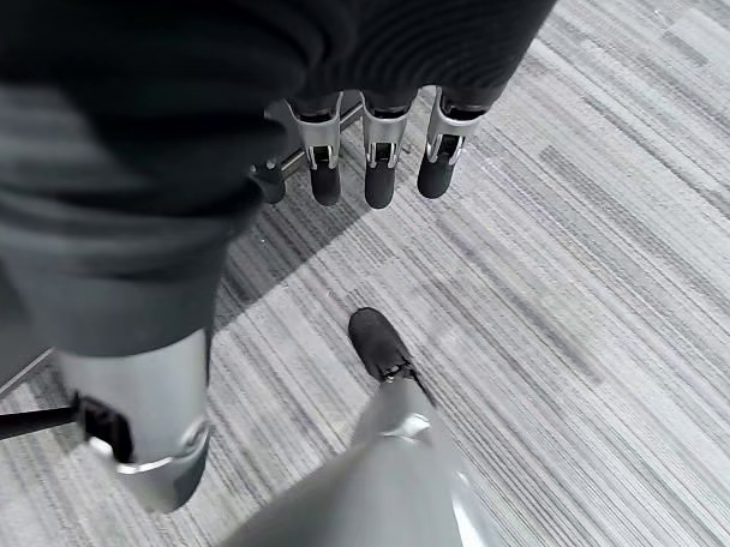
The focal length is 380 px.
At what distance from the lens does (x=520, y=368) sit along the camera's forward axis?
575mm

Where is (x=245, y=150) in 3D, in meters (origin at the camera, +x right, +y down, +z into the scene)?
(-0.019, -0.019, 0.059)

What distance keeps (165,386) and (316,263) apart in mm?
572

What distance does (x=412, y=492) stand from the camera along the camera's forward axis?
0.479 feet

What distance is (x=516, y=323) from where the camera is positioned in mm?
592

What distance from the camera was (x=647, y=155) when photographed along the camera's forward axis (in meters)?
0.648

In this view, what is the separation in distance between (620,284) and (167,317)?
68.2 centimetres

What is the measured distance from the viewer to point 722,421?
541 millimetres

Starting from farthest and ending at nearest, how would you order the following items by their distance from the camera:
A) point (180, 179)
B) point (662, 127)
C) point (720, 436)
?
point (662, 127)
point (720, 436)
point (180, 179)

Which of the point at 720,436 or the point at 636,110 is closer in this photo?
the point at 720,436

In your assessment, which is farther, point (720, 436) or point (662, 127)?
point (662, 127)

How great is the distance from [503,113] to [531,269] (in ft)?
0.930

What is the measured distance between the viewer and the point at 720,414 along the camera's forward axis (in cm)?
54.4

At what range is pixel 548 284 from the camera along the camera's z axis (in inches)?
23.77

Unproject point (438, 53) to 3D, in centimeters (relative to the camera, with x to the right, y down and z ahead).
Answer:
(1.5, -4.5, 7.9)

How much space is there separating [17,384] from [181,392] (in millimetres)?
396

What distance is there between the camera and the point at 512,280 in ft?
1.997

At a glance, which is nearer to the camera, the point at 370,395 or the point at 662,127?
the point at 370,395

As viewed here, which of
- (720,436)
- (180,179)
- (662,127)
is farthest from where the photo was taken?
(662,127)

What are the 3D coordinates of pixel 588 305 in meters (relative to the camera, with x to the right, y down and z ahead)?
(0.339, 0.049, 0.593)

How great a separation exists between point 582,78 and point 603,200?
231 mm

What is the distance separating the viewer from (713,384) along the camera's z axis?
55.4cm

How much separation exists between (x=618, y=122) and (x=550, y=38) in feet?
0.662
